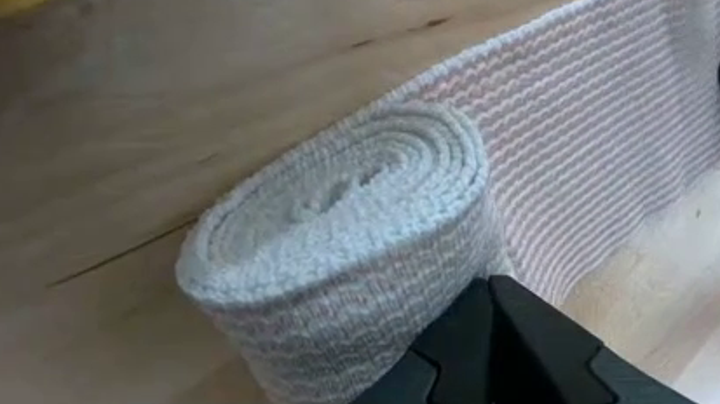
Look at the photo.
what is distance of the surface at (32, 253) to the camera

7.9 centimeters from the camera.

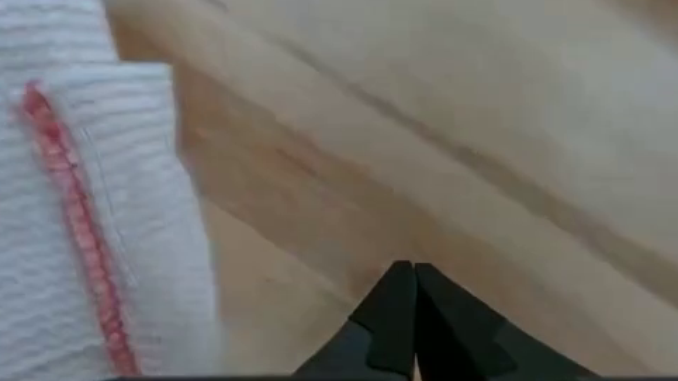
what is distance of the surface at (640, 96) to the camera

9.6 centimeters from the camera.

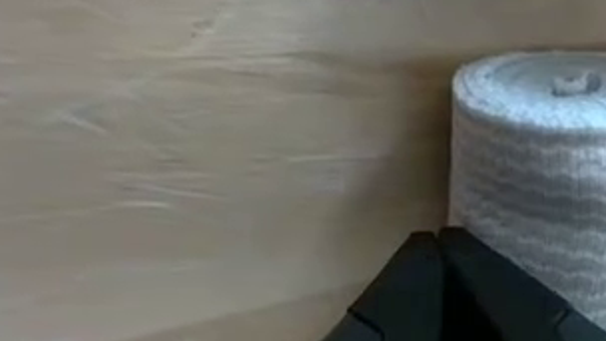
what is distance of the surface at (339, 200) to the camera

11.5 centimeters from the camera.

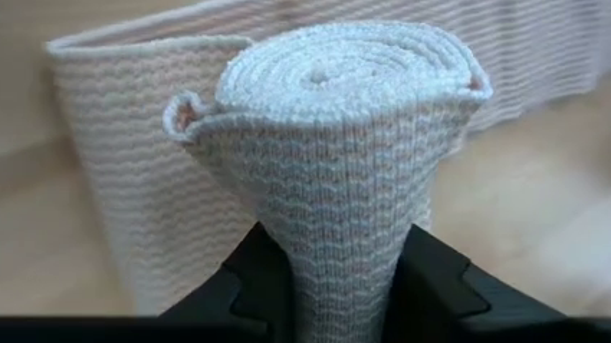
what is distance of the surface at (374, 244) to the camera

7.7 centimeters from the camera.

